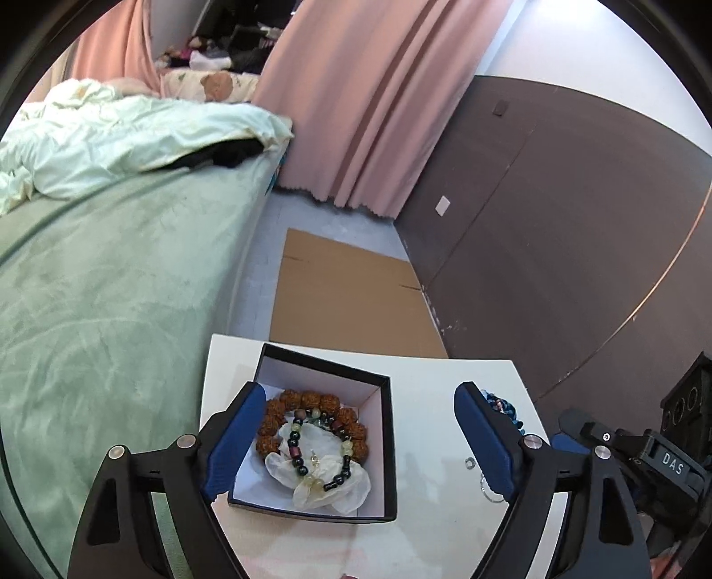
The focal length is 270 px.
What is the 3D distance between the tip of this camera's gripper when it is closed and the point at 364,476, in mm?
94

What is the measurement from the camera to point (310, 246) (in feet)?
3.983

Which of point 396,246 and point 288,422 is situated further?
point 396,246

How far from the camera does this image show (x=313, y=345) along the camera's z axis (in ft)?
2.778

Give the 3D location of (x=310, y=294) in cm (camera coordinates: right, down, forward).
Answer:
(-17.6, -5.6, 99.9)

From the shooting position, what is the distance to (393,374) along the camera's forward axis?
300 mm

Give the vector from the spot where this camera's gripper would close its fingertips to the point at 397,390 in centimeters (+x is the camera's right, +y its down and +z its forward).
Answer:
(4.2, 5.3, 15.6)

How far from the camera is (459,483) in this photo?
227 mm

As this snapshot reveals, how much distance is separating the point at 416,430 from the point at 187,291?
0.943 ft

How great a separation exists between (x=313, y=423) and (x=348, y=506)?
0.259 ft

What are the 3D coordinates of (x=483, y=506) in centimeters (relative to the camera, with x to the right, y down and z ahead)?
(13.4, 20.9, 21.4)

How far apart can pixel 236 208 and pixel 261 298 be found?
1.646 ft

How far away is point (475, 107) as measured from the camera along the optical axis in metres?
1.076

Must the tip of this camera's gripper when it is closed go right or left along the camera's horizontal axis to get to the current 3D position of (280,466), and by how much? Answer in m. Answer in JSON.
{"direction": "left", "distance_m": 0.052}

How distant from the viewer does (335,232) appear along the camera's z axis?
1385mm

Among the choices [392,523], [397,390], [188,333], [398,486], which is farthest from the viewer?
[397,390]

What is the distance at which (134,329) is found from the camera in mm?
197

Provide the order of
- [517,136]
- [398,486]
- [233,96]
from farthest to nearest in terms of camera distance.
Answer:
[233,96]
[517,136]
[398,486]

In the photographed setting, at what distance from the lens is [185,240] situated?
12.29 inches

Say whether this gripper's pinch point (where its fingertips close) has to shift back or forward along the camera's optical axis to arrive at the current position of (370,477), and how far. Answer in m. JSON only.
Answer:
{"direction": "forward", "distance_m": 0.047}

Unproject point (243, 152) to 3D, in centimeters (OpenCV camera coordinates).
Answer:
(-27.3, -37.4, 53.4)

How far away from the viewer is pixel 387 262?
1375mm

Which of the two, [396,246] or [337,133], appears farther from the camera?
[396,246]

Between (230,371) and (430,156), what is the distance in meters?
1.667

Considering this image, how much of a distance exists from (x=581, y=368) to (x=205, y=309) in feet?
2.659

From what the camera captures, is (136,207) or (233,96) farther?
(233,96)

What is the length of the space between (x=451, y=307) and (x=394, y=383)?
892 mm
